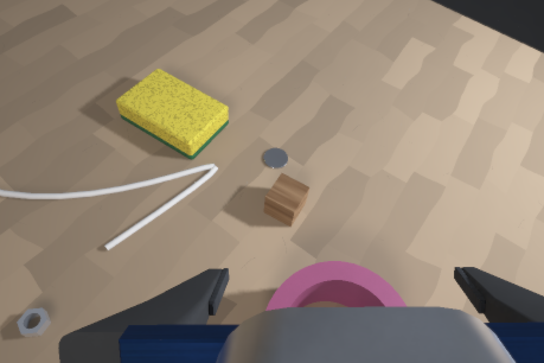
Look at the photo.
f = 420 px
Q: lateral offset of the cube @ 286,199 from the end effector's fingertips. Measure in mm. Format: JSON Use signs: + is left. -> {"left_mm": 30}
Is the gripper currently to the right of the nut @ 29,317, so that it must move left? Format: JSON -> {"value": true}
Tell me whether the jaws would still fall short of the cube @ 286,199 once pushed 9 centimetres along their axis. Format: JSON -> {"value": true}
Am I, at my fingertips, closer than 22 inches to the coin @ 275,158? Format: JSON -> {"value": true}
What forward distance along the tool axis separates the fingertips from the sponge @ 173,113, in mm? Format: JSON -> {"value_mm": 255}
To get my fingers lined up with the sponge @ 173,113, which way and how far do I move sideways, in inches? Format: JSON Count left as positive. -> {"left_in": 5.3}
